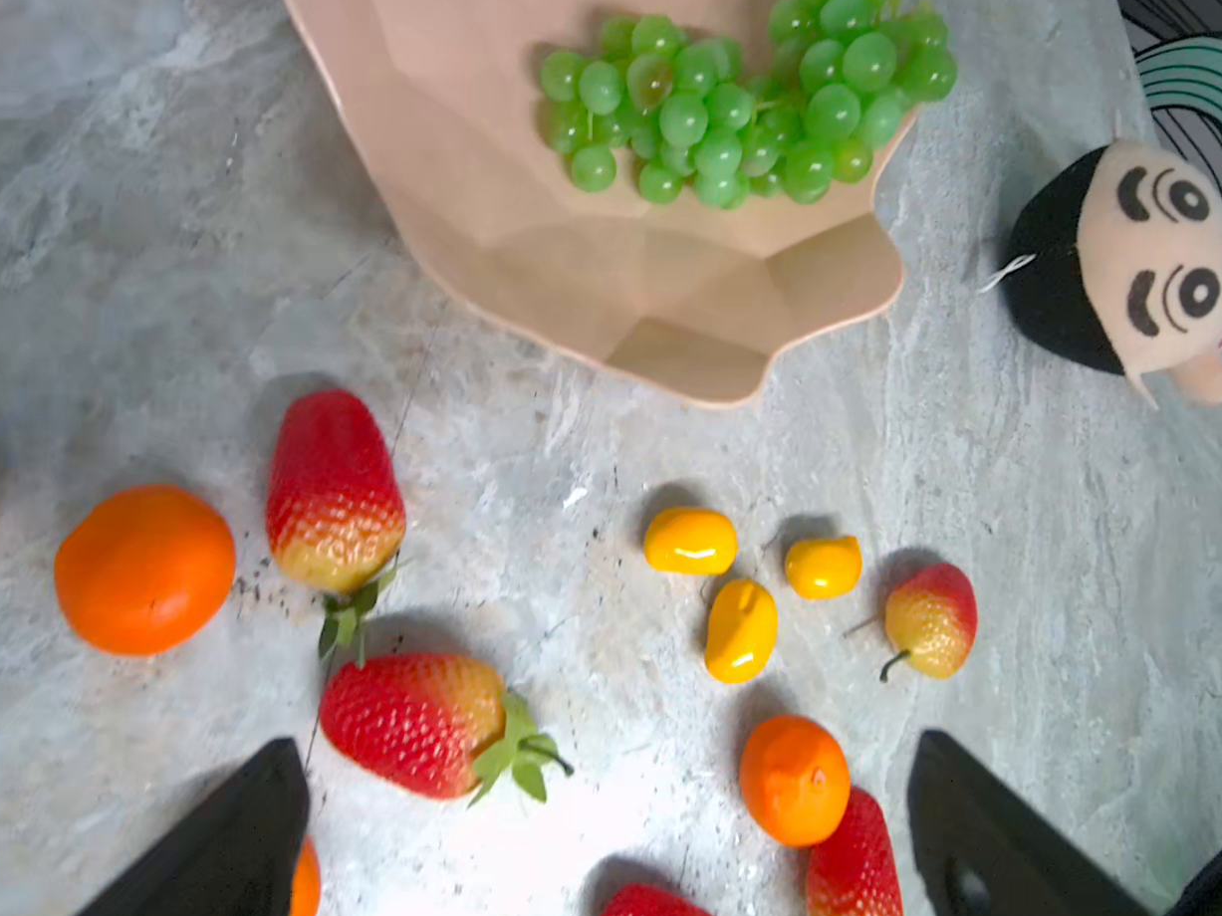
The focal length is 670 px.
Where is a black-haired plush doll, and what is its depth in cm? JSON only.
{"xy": [1138, 296], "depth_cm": 33.1}
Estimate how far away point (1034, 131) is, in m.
0.44
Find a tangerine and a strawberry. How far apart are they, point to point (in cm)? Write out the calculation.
Tangerine: pixel (794, 777), depth ≈ 25.2 cm
Strawberry: pixel (854, 897), depth ≈ 25.5 cm
Gap across the image ≈ 5.0 cm
Depth gap = 25.5 − 25.2 = 0.3 cm
Total distance = √(gap across the image² + depth gap²) = √(5.0² + 0.3²) = 5.0 cm
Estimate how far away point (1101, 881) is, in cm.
6.7
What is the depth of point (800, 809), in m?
0.25
